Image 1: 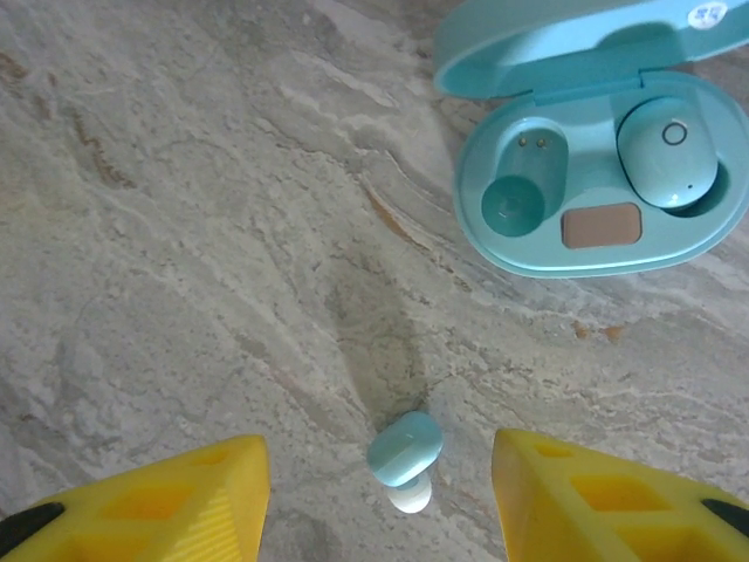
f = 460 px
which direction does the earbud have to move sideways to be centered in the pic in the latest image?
left
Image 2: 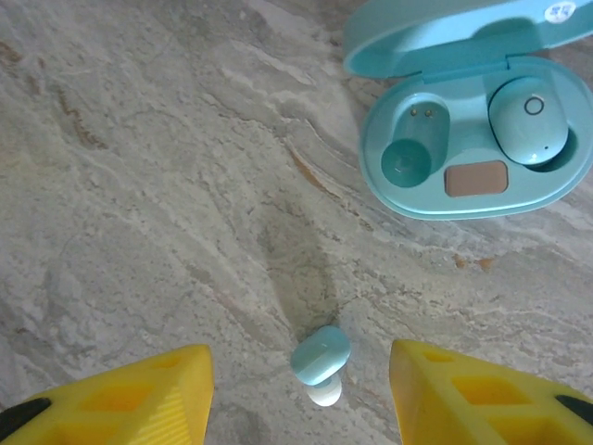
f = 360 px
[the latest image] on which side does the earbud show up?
right
